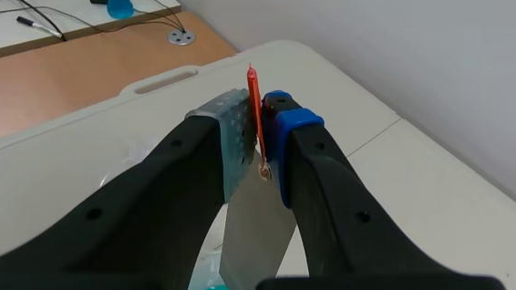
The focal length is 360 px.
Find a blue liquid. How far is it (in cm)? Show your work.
Location: (120, 7)
Edges: (108, 2), (130, 2)
Span in the image = 130 - 108 = 22 px
Actual span ≈ 6.0 cm
Distance from the camera = focal length × actual span / span in the image = 360 × 6.0 / 22 = 98.2 cm
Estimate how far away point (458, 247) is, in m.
0.43
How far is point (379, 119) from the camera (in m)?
0.58
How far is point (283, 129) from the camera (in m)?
0.10
